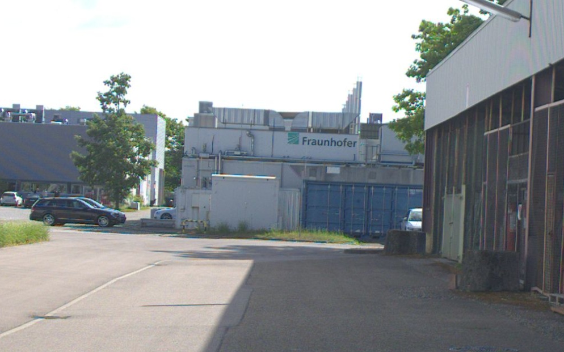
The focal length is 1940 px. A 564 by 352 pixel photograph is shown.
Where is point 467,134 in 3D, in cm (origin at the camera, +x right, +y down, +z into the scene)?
(533, -119, 5609)

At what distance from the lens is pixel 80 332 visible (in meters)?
22.6

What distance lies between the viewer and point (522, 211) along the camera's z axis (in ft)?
134

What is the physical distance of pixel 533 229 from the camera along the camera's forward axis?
38.7 meters

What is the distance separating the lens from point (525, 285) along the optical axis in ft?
112

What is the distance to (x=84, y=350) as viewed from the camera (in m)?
19.7

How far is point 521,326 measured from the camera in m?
25.0

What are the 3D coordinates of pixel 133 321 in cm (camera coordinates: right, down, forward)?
(-191, 186, 2499)

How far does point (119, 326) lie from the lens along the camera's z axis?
2367 centimetres

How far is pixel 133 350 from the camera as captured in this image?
19530 millimetres

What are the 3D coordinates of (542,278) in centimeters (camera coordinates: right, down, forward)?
(461, 181, 3451)

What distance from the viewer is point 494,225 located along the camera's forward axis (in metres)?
47.1
